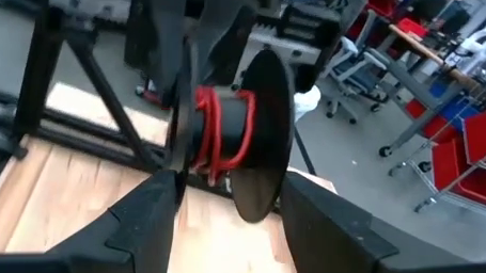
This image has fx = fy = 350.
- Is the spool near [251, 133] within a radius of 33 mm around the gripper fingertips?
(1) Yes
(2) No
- (1)
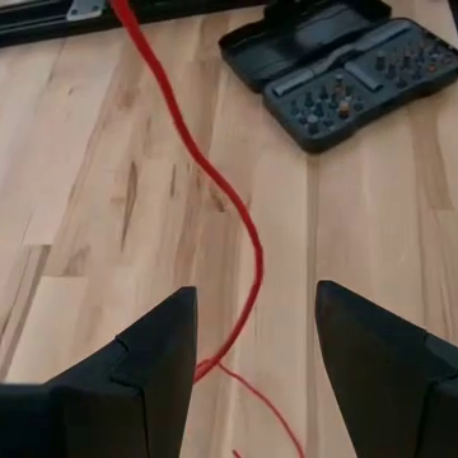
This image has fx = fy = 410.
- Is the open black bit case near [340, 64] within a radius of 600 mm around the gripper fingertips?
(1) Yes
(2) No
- (1)
